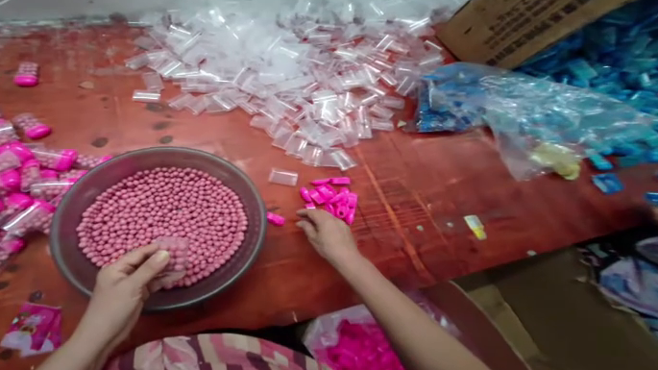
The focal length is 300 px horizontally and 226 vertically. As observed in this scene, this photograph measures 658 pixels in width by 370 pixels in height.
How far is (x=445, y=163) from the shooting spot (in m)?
0.770

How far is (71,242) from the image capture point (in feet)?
1.206

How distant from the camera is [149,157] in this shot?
45.1 centimetres

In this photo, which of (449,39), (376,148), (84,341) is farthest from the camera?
(449,39)

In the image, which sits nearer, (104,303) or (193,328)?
(104,303)

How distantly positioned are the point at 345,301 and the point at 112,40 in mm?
871

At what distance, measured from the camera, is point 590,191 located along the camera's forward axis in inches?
36.35

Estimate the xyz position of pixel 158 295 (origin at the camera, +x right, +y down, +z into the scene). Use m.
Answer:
(-0.247, 0.217, 0.428)

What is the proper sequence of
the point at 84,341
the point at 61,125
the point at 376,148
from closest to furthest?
the point at 84,341 → the point at 61,125 → the point at 376,148

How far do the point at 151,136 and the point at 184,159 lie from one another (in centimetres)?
13.6

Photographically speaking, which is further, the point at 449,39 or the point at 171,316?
the point at 449,39

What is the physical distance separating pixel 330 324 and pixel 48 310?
0.487 meters

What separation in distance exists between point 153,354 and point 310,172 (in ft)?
1.424

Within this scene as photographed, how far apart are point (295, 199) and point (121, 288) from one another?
1.191 ft

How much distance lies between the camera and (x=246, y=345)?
33.6cm

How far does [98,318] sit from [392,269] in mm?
503

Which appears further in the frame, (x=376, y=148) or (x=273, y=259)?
(x=376, y=148)

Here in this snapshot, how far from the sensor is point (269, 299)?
54.1cm

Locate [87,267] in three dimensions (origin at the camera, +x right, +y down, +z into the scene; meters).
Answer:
(-0.335, 0.160, 0.378)

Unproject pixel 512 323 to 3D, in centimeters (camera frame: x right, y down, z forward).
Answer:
(51.0, 52.6, 117.4)

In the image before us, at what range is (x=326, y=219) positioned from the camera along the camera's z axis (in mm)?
492

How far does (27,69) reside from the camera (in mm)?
436

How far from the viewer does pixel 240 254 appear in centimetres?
46.8
